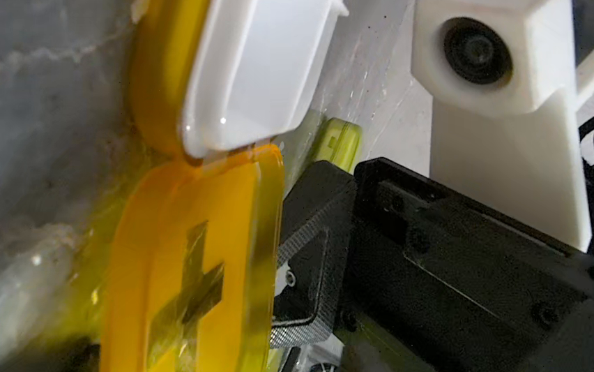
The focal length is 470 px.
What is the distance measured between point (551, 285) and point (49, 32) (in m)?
0.138

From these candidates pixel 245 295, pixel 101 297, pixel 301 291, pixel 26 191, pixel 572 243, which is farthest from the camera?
pixel 301 291

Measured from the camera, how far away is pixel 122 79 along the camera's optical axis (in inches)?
2.70

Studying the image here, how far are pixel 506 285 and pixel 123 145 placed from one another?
0.119m

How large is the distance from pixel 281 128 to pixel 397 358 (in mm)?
117

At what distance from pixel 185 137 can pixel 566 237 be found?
0.124 metres

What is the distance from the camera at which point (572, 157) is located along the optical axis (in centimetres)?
13.6

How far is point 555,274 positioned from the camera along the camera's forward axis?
0.142m

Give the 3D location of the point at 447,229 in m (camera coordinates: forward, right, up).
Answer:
(0.160, 0.045, -0.011)

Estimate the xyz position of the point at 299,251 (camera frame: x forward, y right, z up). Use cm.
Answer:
(17.8, -0.1, -2.1)

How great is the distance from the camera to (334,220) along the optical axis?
0.579 ft

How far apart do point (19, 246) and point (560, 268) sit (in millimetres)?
136

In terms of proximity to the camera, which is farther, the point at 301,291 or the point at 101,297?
the point at 301,291

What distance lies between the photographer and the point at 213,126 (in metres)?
0.074

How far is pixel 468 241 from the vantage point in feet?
0.509

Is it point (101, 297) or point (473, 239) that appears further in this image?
point (473, 239)

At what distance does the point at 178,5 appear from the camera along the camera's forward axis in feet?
0.215

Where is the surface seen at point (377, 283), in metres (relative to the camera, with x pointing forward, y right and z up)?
(0.187, 0.028, -0.032)

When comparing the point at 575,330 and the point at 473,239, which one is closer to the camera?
the point at 575,330

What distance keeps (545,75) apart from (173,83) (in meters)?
0.091

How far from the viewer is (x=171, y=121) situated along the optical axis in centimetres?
7.2

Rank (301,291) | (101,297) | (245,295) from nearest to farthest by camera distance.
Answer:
(101,297) → (245,295) → (301,291)

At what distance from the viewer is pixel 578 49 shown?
13.0cm
